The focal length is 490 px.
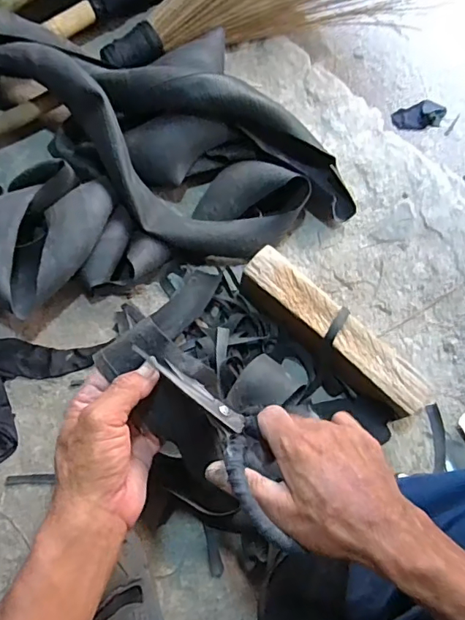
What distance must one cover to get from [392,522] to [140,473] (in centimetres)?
18.8

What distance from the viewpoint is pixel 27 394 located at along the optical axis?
0.68 meters

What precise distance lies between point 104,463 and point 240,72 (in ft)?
2.70

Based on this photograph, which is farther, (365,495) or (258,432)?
(258,432)

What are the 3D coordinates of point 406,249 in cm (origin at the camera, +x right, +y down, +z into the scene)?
(28.2, -9.3, 82.4)

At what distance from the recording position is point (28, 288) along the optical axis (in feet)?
2.32

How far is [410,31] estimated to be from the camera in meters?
1.49

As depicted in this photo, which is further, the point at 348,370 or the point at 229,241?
the point at 229,241

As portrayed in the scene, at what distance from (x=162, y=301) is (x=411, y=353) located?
39.6 centimetres

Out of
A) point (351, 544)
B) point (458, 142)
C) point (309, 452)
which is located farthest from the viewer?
point (458, 142)

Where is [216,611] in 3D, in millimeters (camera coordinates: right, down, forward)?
(-21, 392, 589)

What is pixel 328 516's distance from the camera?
325 mm

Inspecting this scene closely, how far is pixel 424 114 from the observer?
1.36 meters

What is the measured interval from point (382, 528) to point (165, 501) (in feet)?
1.25

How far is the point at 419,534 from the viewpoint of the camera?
1.044 ft

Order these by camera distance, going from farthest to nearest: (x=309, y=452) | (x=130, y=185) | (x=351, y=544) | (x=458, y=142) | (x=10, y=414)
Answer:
(x=458, y=142)
(x=130, y=185)
(x=10, y=414)
(x=309, y=452)
(x=351, y=544)

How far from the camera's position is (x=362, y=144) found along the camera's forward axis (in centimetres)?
90.0

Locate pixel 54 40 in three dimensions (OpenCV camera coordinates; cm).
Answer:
(-29.0, -42.8, 84.1)

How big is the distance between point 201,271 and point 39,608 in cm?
55.9

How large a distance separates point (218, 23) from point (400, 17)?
814mm

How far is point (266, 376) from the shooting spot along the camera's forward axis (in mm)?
662

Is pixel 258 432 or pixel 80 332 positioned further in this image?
pixel 80 332

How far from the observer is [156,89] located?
0.77m
